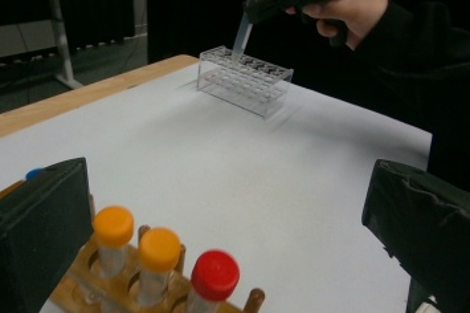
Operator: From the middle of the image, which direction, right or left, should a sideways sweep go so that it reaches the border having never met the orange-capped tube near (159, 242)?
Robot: right
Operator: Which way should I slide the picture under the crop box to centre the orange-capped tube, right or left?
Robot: right
